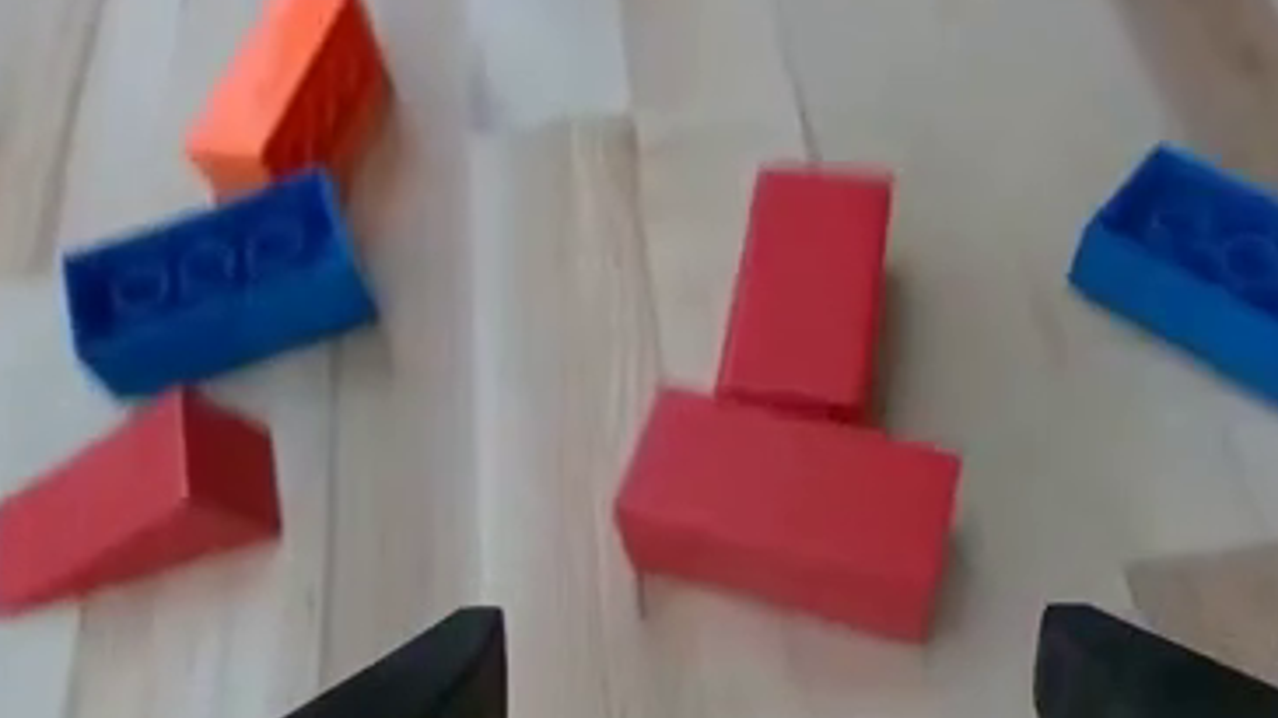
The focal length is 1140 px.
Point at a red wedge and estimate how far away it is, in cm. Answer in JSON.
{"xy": [134, 502], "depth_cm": 23.3}
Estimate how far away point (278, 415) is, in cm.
26.4
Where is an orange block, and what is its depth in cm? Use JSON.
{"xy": [292, 82], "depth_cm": 27.4}
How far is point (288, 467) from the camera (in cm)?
25.6
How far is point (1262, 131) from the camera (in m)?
0.284
